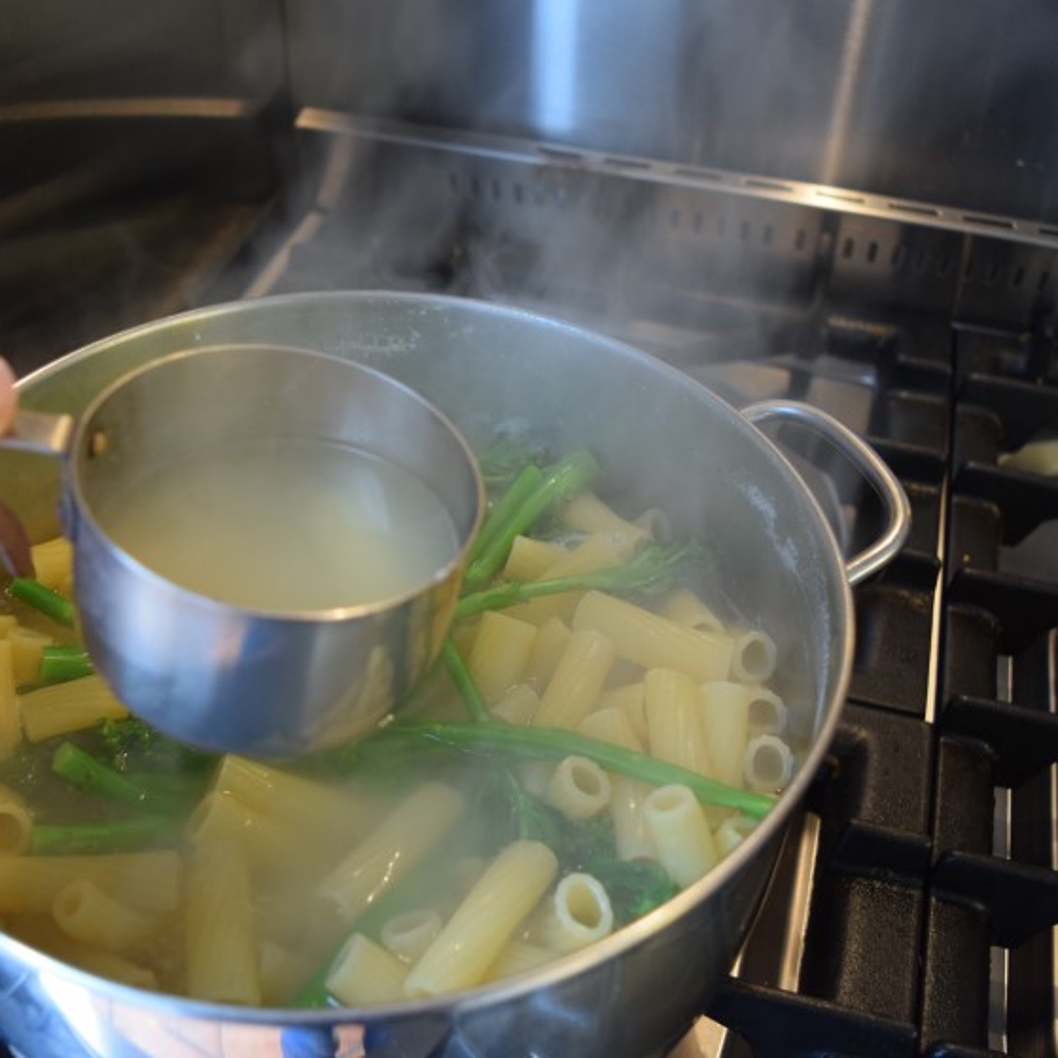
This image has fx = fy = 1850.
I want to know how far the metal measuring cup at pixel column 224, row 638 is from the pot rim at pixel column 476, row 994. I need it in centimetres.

Around 9.9cm.

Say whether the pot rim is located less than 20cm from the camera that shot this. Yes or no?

No

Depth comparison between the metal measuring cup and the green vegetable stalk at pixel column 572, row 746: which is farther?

The green vegetable stalk sits farther back.

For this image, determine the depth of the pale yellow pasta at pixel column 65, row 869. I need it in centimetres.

That's 49.0cm.

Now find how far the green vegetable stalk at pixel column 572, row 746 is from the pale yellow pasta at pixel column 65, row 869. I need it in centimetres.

About 14.3cm apart.

